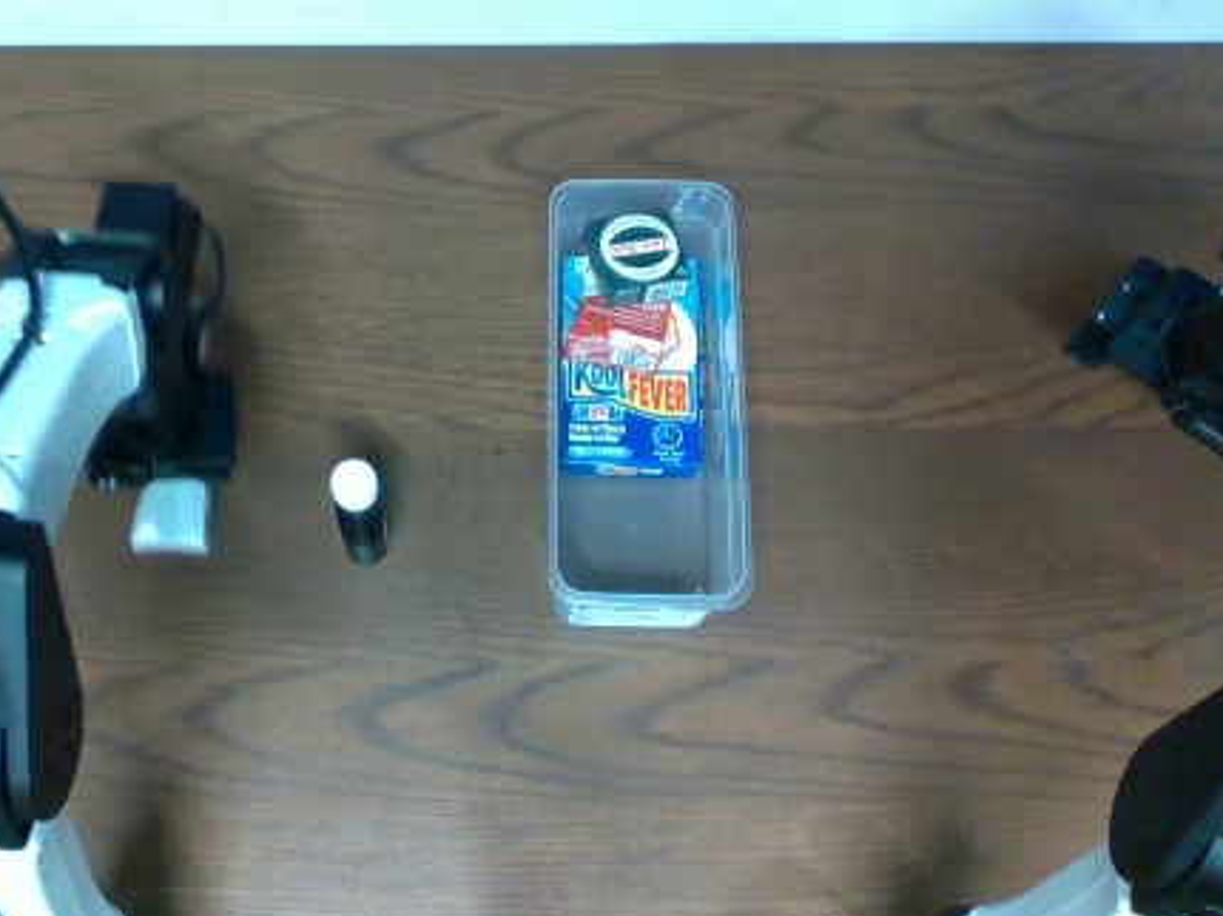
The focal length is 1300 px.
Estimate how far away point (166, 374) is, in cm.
72.1
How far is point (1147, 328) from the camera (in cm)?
71.5
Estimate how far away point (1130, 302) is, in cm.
73.9
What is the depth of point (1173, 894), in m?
0.484
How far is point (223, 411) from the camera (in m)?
0.816
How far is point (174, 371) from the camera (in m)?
0.732
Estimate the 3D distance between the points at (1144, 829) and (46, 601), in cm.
42.7
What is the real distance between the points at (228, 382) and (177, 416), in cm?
6.5
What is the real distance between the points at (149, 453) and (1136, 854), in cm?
55.5
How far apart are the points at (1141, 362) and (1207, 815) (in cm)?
34.0
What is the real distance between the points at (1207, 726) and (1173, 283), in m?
0.344
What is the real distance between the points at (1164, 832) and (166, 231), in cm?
56.4
